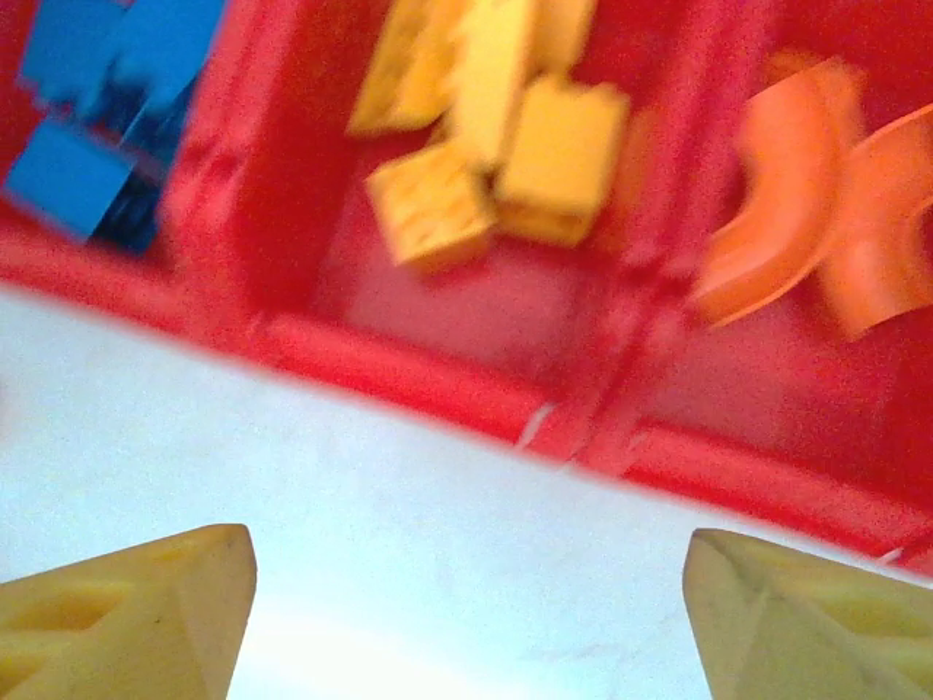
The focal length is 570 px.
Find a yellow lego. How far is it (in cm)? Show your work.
Pixel: (551, 185)
Opposite edges: (535, 240), (584, 87)
Apparent span = sqrt((584 - 535)**2 + (240 - 87)**2) = 161 px
Actual span ~ 5.1 cm
Distance from the camera = focal length * actual span / apparent span = 570 * 5.1 / 161 = 18.1 cm
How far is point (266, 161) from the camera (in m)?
0.16
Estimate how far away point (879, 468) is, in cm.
20.3
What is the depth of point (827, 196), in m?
0.18
